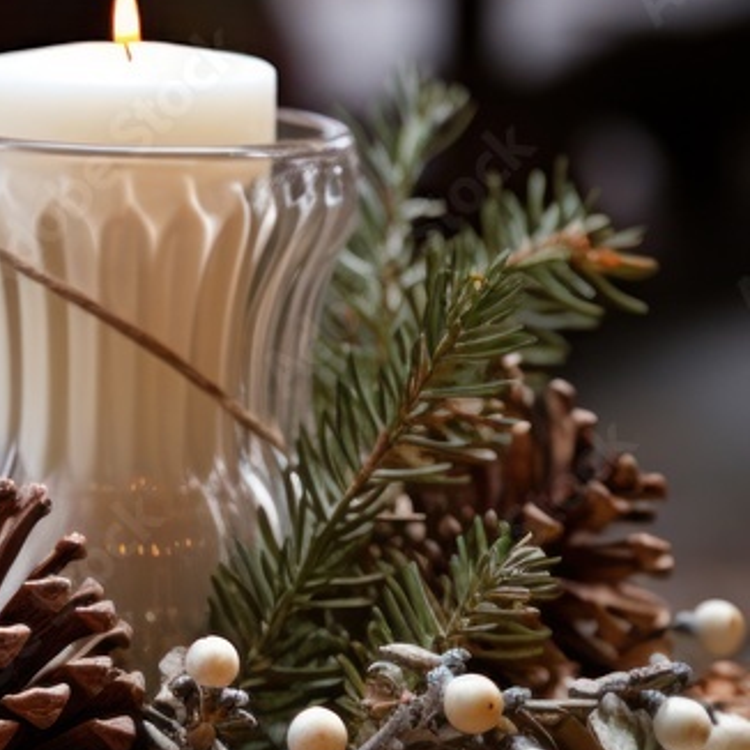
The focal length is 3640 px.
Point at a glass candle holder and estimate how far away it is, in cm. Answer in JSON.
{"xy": [125, 337], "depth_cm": 65.4}
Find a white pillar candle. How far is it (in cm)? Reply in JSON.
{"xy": [139, 277], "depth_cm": 65.0}
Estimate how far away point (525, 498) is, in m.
0.689
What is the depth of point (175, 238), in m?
0.648
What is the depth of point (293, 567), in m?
0.649
